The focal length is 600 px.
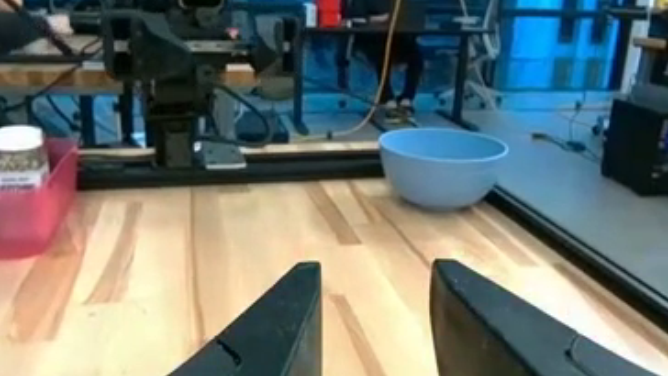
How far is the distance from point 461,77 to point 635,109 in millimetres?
1652

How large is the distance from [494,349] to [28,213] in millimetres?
534

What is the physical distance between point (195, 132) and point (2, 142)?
9.49 inches

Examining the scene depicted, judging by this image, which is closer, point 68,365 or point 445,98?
point 68,365

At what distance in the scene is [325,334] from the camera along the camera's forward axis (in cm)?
43.9

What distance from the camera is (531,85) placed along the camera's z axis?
5.179 metres

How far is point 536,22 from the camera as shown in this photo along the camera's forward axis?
5040 mm

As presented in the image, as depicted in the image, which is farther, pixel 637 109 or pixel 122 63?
pixel 637 109

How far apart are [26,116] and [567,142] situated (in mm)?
3585

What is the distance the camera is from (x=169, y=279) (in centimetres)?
51.1

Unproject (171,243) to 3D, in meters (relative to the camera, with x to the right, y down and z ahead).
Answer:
(-0.158, 0.054, 0.582)

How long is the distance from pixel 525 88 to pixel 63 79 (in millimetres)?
4302

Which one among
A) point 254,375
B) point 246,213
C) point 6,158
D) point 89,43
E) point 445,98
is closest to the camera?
point 254,375

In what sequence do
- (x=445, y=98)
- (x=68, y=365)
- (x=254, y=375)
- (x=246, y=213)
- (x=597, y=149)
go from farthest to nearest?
(x=445, y=98), (x=597, y=149), (x=246, y=213), (x=68, y=365), (x=254, y=375)

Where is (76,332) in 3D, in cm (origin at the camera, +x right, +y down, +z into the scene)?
(-18.7, 10.5, 42.9)

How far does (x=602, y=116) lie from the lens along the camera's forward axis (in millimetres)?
4610

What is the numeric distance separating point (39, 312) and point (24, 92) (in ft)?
4.590

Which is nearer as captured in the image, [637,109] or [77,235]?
[77,235]

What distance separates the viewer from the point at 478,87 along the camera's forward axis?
5092 mm

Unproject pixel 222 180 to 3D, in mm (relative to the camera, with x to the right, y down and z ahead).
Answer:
(-140, -9, 757)

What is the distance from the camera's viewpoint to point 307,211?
2.219ft

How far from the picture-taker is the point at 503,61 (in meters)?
5.101

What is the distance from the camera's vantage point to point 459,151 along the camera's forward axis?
0.749 meters
